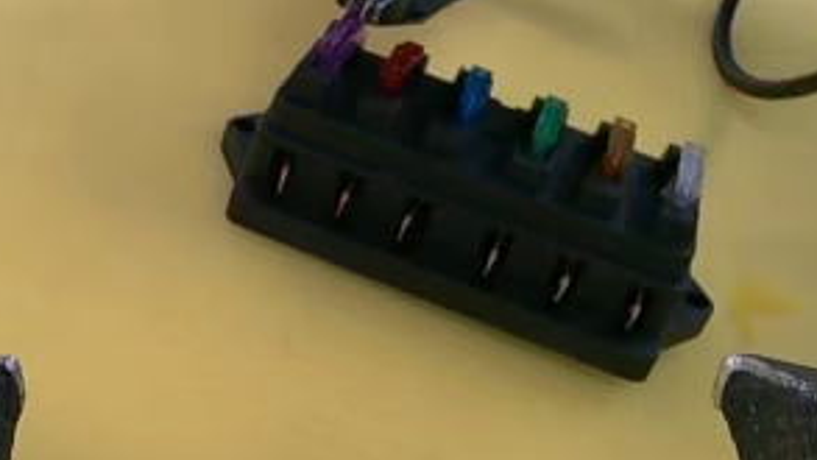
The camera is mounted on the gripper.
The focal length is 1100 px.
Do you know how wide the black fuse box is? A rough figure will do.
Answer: 45 mm
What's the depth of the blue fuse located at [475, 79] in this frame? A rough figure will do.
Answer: 230 mm
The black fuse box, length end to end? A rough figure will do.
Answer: 93 mm
